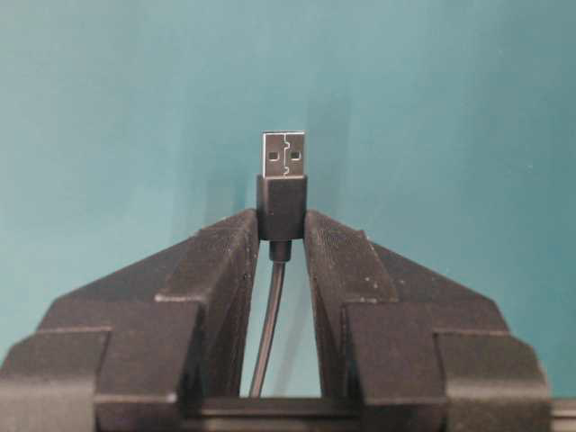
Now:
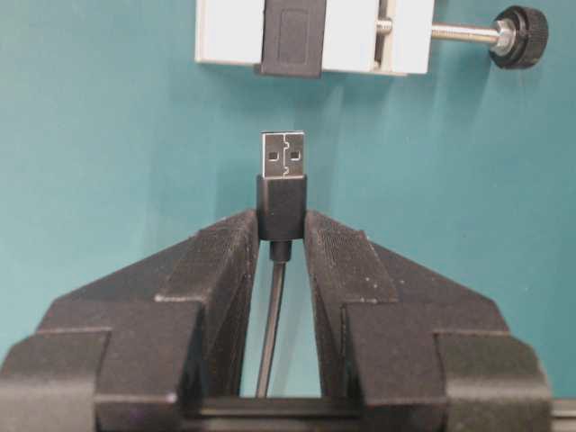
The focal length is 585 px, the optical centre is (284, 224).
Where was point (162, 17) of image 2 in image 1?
out of view
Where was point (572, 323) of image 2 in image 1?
out of view
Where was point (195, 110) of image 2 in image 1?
out of view
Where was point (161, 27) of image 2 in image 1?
out of view
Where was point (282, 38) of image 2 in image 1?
out of view
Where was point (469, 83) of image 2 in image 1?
out of view
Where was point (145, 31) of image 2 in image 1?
out of view
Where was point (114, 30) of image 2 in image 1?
out of view
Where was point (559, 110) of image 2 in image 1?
out of view
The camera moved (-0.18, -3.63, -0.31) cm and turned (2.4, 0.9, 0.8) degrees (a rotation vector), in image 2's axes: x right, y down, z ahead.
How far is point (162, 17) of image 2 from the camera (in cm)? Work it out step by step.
Match in image 1: out of view, so can't triangulate
Depth by eye ≈ 21.5 cm
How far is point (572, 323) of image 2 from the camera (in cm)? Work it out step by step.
Match in image 1: out of view, so can't triangulate
Depth by eye ≈ 29.7 cm
